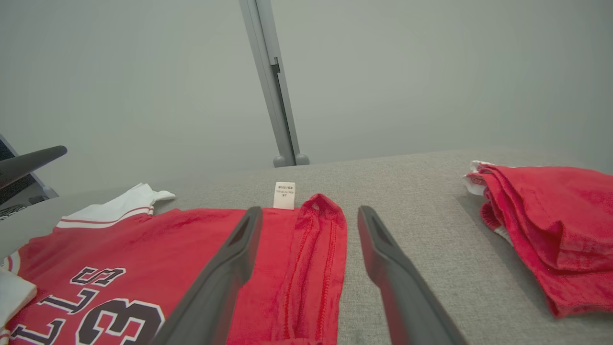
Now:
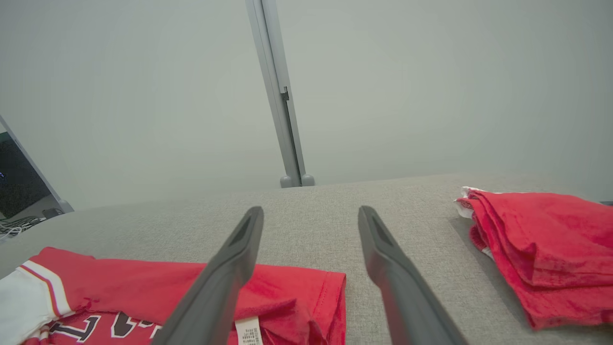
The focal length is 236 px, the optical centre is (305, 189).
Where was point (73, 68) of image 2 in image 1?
[45, 43]
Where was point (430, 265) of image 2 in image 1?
[438, 247]
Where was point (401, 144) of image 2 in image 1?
[400, 120]
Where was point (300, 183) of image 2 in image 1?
[294, 162]
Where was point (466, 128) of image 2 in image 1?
[468, 101]
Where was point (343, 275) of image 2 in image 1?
[342, 260]
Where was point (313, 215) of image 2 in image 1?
[308, 196]
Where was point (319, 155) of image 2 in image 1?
[314, 133]
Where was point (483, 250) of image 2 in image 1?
[496, 230]
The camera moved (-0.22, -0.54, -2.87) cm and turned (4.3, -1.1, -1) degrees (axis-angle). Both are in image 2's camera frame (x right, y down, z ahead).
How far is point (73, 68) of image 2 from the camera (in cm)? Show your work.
Same point in image 1: (45, 43)
Lens distortion: too large to triangulate
Depth by eye: about 68.7 cm
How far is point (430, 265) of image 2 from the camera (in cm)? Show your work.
Same point in image 1: (438, 247)
Lens distortion: small
Corrected for the turn = (438, 247) rotated by (-4.3, 1.1, 1) degrees = (446, 269)
Parallax in x = 446 - 430 = 16 px
Pixels from centre = 446 - 305 = 141 px
Depth = (focal length * move right - pixels from centre * move ahead) / parallax = (236 * (-0.22) - 141 * (-2.87)) / 16 = (-51.92 - (-404.67)) / 16 = 352.75 / 16 = 22.0 cm
